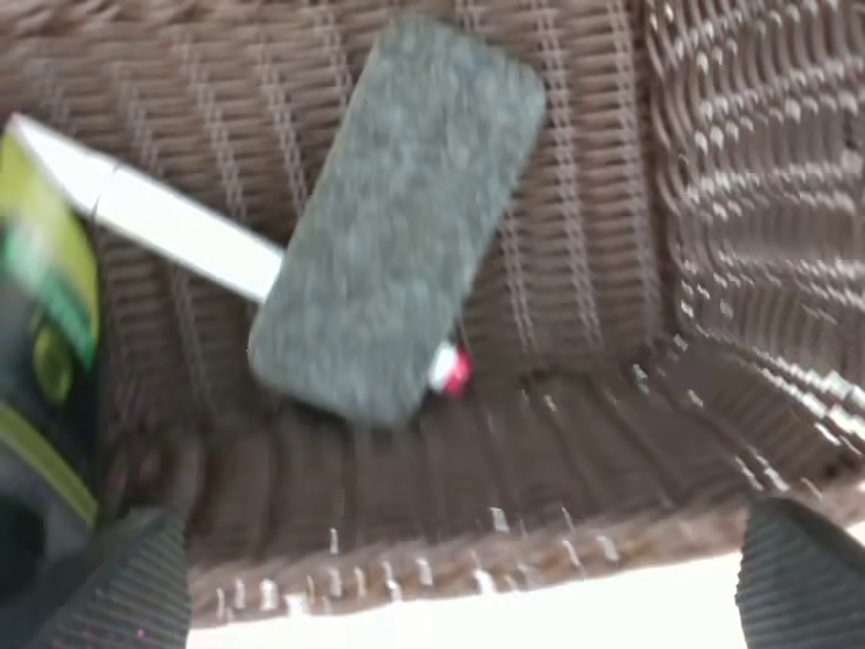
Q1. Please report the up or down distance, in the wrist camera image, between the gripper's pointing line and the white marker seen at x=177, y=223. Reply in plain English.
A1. Move 13mm up.

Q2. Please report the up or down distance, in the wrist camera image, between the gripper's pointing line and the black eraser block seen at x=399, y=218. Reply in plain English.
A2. Move 16mm up.

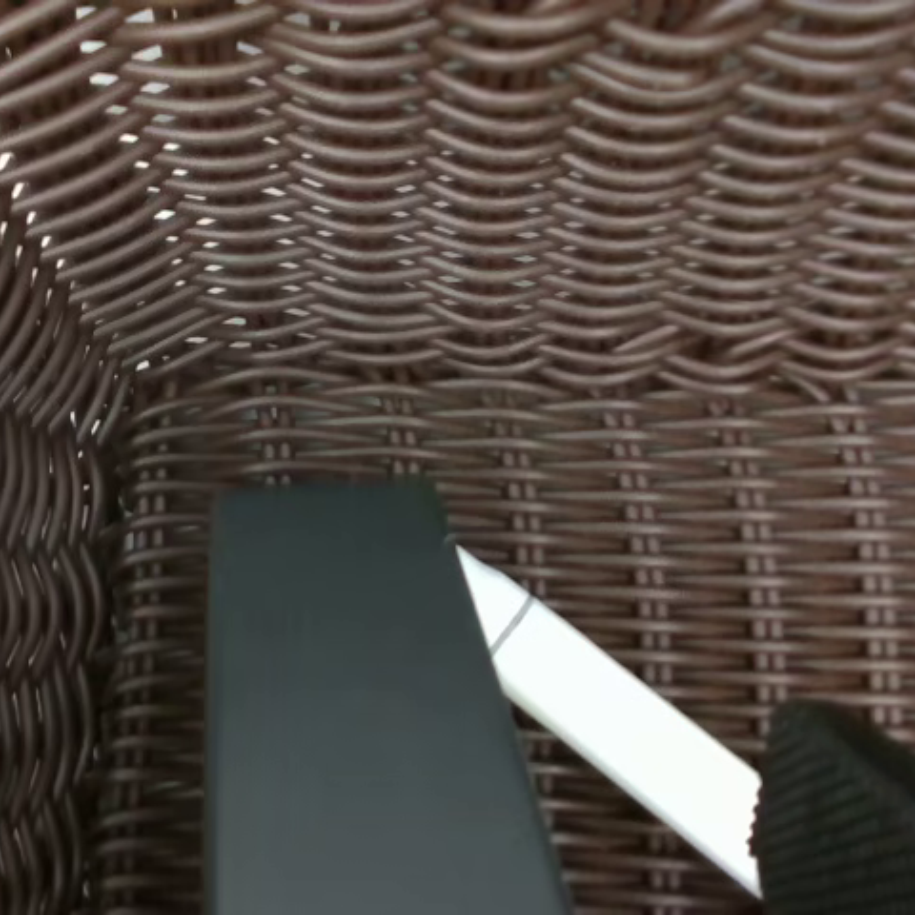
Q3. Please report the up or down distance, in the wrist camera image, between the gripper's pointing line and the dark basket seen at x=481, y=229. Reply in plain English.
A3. Move 38mm up.

